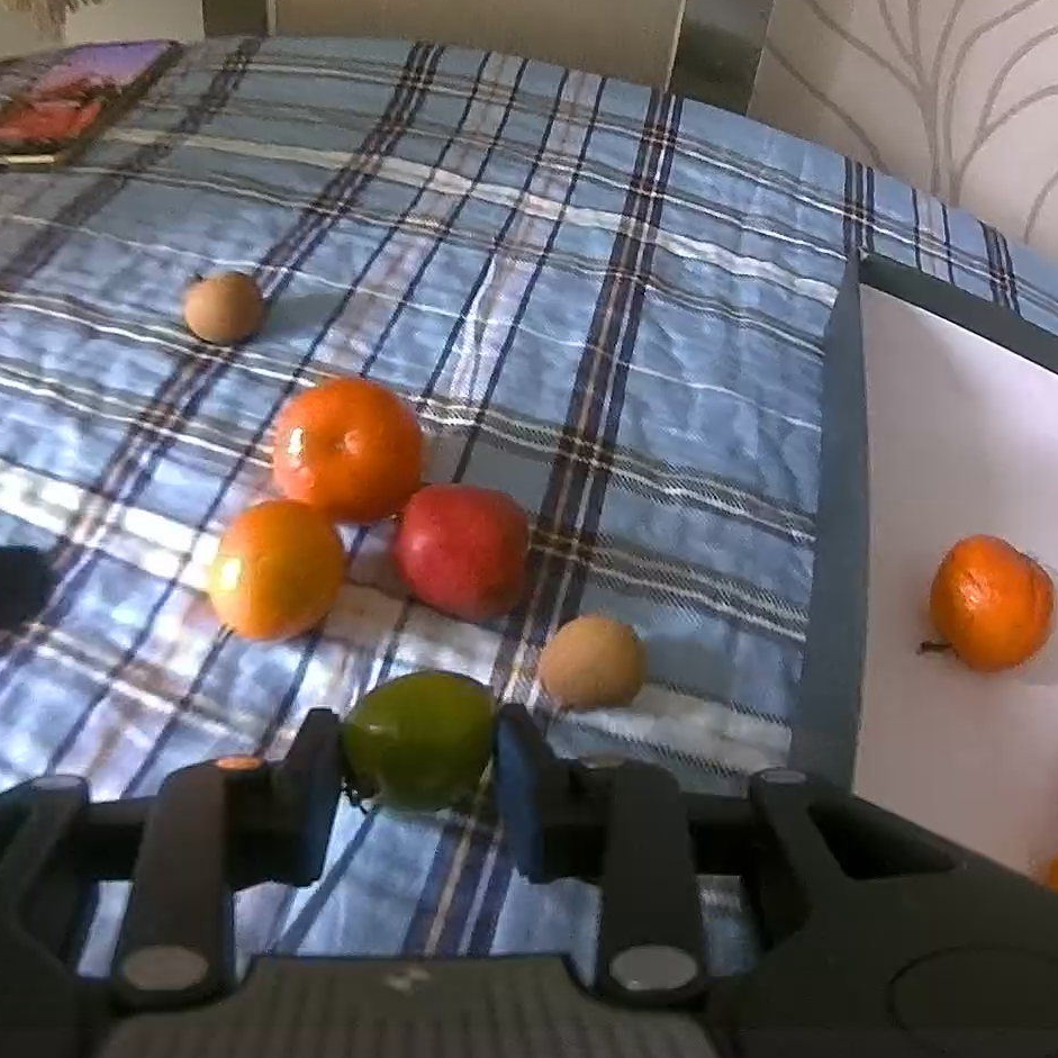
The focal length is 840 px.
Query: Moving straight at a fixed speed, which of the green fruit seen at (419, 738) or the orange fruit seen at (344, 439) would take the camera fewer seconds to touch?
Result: the green fruit
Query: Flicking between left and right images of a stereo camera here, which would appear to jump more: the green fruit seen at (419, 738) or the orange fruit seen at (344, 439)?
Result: the green fruit
